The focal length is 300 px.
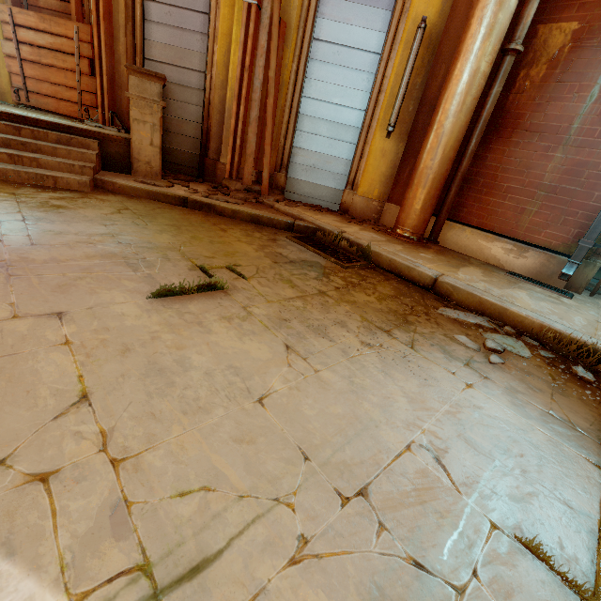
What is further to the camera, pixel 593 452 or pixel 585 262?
pixel 585 262

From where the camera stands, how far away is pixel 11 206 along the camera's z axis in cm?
295

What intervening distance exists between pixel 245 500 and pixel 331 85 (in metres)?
6.25

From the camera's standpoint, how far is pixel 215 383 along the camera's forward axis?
4.77 feet

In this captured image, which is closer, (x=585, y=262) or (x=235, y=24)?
(x=585, y=262)

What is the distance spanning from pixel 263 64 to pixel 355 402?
547cm

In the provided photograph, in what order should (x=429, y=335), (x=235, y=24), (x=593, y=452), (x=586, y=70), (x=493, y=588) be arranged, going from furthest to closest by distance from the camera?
(x=235, y=24) → (x=586, y=70) → (x=429, y=335) → (x=593, y=452) → (x=493, y=588)

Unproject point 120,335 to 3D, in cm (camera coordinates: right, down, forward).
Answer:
(-96, 19, 161)

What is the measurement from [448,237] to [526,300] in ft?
6.94

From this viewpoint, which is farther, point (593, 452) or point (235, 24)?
point (235, 24)

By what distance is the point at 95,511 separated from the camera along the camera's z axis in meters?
0.89

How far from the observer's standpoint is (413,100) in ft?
16.5

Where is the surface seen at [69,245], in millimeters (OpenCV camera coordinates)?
(-1884, -447, 2445)

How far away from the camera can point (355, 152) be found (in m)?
5.65

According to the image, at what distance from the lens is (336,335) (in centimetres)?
210

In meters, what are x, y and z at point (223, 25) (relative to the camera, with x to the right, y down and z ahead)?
(-1.28, -4.54, 4.96)

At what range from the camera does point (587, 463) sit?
152 centimetres

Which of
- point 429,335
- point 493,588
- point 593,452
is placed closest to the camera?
point 493,588

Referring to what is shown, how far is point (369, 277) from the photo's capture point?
11.2 feet

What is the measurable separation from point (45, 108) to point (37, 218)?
489cm

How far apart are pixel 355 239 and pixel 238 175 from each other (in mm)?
2927

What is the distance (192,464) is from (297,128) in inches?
235

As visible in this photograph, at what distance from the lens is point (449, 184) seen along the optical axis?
494 cm
